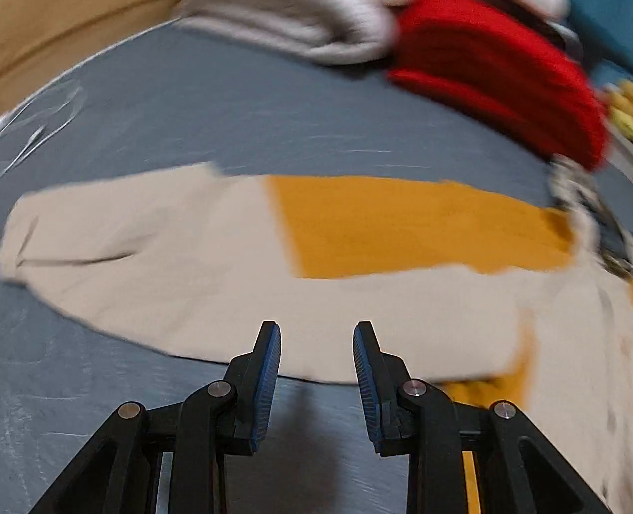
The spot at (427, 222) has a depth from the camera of 30 cm.
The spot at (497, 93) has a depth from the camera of 49 cm.
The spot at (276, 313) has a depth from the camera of 22 cm.
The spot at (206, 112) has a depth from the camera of 33 cm.
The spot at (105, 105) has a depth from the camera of 29 cm.
